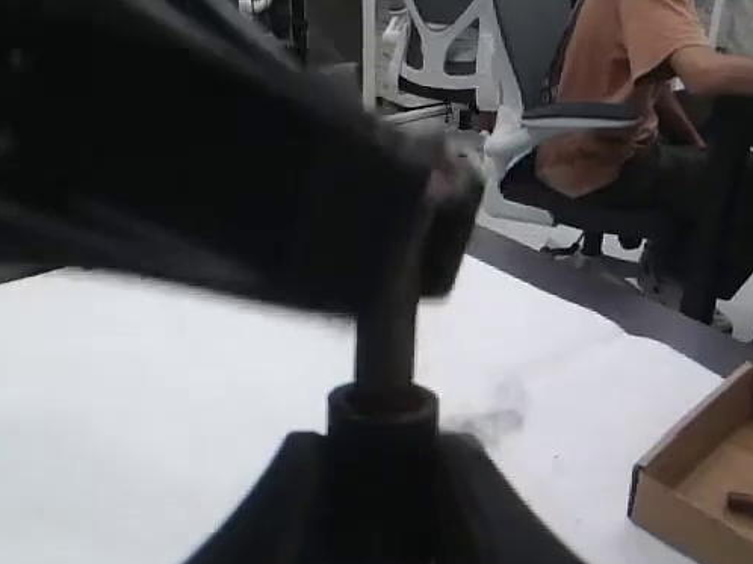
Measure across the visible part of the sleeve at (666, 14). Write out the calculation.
Physical size ≈ 14.1 cm
Endpoints: (622, 27), (694, 6)
Size in pixels = √((694 − 622)² + (27 − 6)²) = 75 px
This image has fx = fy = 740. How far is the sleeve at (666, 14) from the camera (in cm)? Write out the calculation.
Distance = focal length × physical size / size in pixels = 740 × 14.1 / 75 = 139.1 cm
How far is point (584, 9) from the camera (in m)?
1.637
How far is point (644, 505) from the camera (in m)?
0.428
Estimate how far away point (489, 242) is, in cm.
78.9
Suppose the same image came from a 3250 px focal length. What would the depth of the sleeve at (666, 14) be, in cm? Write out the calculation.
Distance = focal length × physical size / size in pixels = 3250 × 14.1 / 75 = 611.0 cm
